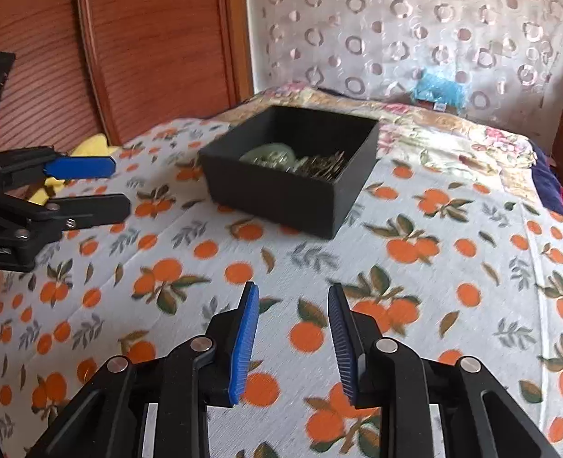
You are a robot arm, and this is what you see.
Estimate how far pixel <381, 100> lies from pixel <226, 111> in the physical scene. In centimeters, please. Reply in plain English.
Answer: The direct distance between pixel <226, 111> and pixel <381, 100> works out to 126 cm.
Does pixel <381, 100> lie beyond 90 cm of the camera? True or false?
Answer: True.
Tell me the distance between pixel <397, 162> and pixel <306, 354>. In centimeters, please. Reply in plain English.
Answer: The actual distance between pixel <397, 162> and pixel <306, 354> is close to 24 cm.
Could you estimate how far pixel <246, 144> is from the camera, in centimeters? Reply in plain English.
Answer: Seen from the camera, pixel <246, 144> lies at a depth of 28 cm.
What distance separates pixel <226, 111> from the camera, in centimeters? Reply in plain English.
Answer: From the look of it, pixel <226, 111> is 119 cm from the camera.
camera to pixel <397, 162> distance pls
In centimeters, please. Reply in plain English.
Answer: Pixel <397, 162> appears at a camera distance of 29 cm.
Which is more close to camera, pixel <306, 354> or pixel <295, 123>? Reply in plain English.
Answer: Depth-wise, of pixel <306, 354> and pixel <295, 123>, the nearer is pixel <306, 354>.
